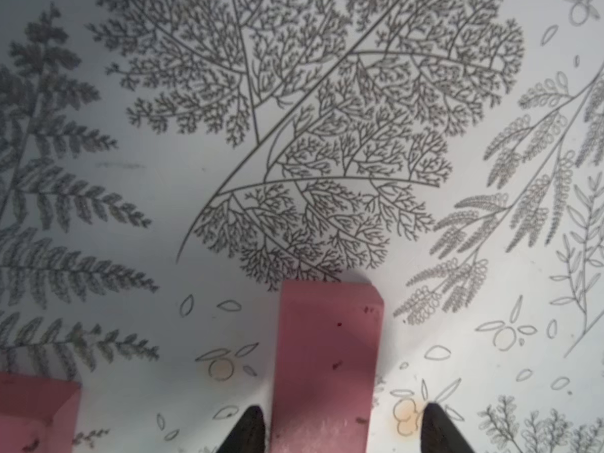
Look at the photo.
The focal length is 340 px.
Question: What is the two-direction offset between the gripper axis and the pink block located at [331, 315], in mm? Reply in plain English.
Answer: The in-plane displacement from the gripper axis to the pink block located at [331, 315] amounts to 2 millimetres to the left and 29 millimetres up.

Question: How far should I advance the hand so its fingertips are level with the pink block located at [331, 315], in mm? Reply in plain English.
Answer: Counting only the direction the gripper points, the pink block located at [331, 315] is ahead of the jaw tips by 7 millimetres.

